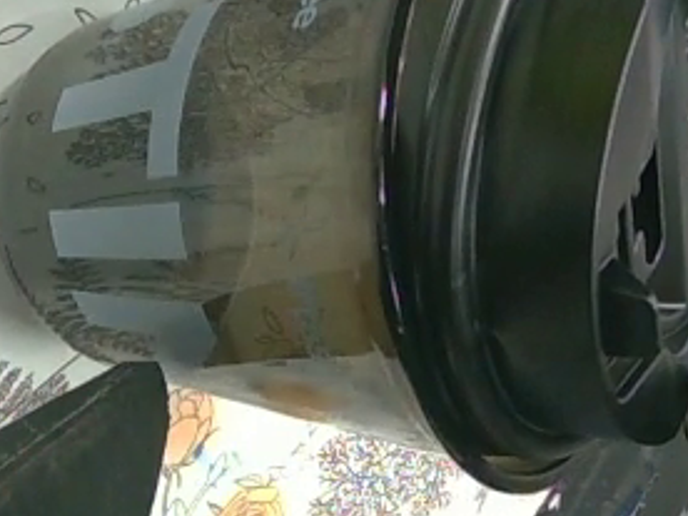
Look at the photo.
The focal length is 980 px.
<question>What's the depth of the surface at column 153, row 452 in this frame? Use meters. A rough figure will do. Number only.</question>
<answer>0.15</answer>
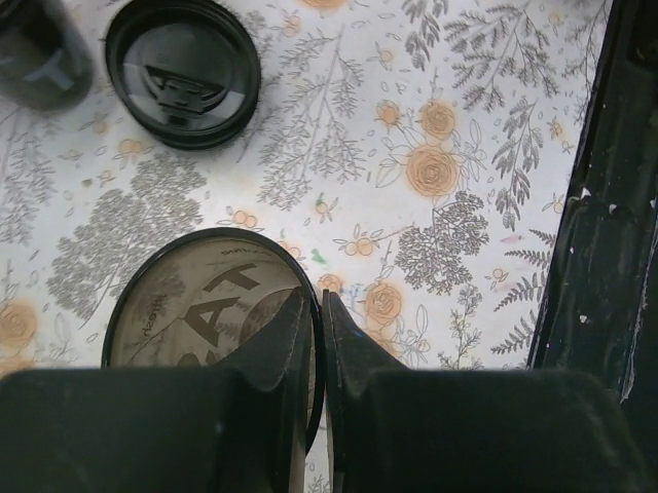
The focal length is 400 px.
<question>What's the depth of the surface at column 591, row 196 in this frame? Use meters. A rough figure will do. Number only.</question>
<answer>0.32</answer>
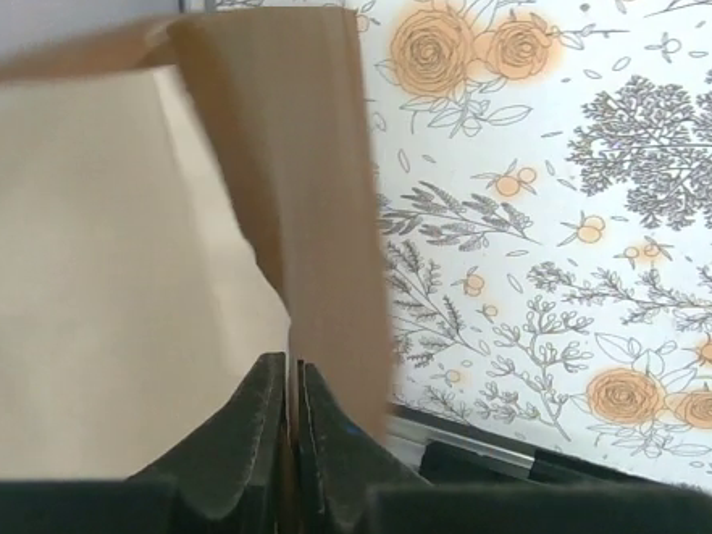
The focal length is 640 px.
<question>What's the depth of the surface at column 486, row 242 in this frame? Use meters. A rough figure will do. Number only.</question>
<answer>0.36</answer>
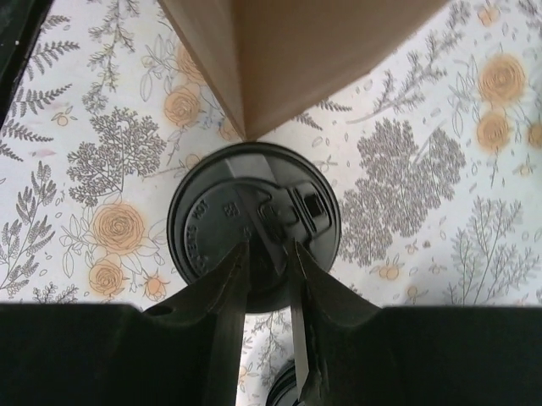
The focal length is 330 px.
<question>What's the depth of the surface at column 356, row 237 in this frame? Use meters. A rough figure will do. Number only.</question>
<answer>0.27</answer>
